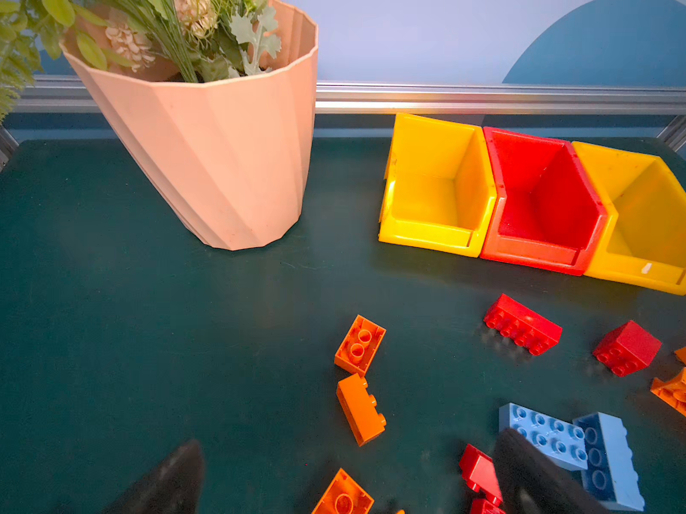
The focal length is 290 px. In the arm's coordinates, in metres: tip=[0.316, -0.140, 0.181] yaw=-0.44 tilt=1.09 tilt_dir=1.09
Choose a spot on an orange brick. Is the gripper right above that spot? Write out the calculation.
Orange brick: at (358, 404)
Spot straight below the gripper: (318, 483)
Gap right in the picture ≈ 0.030 m
Gap up in the picture ≈ 0.049 m
Picture right, in the arm's axes = (cos(yaw), sin(yaw)) = (cos(-0.44), sin(-0.44)) = (0.905, -0.426)
Picture up, in the arm's axes = (-sin(yaw), cos(yaw)) = (0.426, 0.905)
Move = gap right · picture right + gap up · picture up = 0.030 · (0.905, -0.426) + 0.049 · (0.426, 0.905) = (0.048, 0.032) m
Target = tip + move = (0.316, -0.140) + (0.048, 0.032) = (0.364, -0.108) m
Distance to move = √(0.048² + 0.032²) = 0.058 m
Lined up (within 0.02 m)? 0.058 ≥ 0.02, so no
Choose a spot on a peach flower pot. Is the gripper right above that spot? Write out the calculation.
Peach flower pot: at (218, 140)
Spot straight below the gripper: (318, 483)
Gap right in the picture ≈ -0.091 m
Gap up in the picture ≈ 0.197 m
Picture right, in the arm's axes = (cos(yaw), sin(yaw)) = (cos(-0.44), sin(-0.44)) = (0.905, -0.426)
Picture up, in the arm's axes = (-sin(yaw), cos(yaw)) = (0.426, 0.905)
Move = gap right · picture right + gap up · picture up = -0.091 · (0.905, -0.426) + 0.197 · (0.426, 0.905) = (0.002, 0.217) m
Target = tip + move = (0.316, -0.140) + (0.002, 0.217) = (0.318, 0.077) m
Distance to move = √(0.002² + 0.217²) = 0.217 m
Lined up (within 0.02 m)? 0.217 ≥ 0.02, so no
